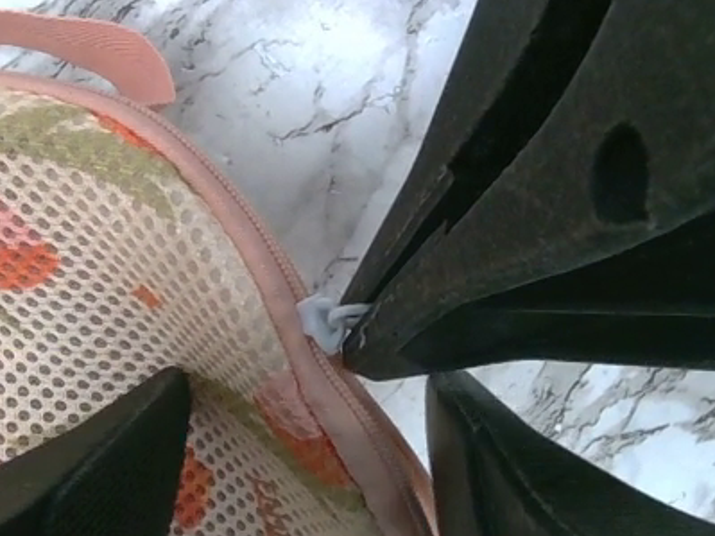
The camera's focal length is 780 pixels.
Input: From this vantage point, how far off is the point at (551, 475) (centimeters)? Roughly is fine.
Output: Looks like 9 cm.
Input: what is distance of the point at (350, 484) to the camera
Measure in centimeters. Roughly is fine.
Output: It's about 13 cm away.
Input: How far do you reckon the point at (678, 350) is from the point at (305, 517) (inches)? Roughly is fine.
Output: Roughly 3 in.
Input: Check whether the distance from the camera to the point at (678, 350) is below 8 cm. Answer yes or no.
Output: no
